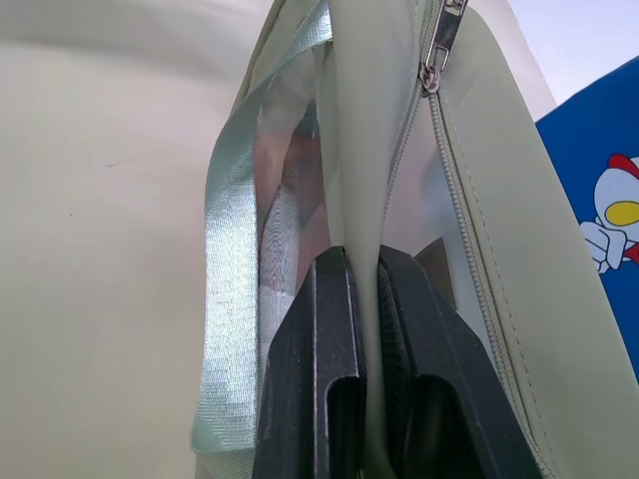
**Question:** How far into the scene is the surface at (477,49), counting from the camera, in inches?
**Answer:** Around 4.6in.

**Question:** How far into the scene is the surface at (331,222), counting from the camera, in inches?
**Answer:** Around 3.6in.

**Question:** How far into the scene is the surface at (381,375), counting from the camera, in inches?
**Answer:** Around 2.7in.

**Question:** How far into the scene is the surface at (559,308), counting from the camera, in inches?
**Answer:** Around 3.6in.

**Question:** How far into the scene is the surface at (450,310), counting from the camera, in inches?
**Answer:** Around 2.6in.

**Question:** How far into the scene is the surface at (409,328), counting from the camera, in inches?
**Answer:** Around 2.5in.

